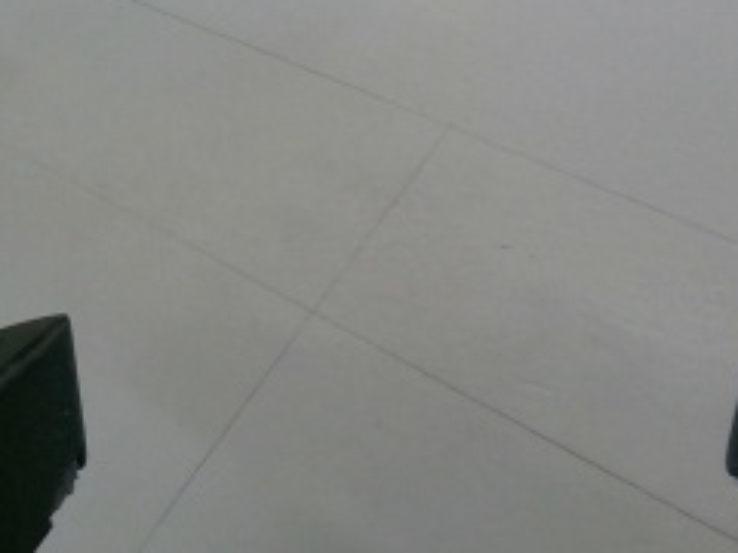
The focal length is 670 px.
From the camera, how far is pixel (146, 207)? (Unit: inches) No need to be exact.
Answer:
10
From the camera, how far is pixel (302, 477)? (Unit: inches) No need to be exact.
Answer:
7
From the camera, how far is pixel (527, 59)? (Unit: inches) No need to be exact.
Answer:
11
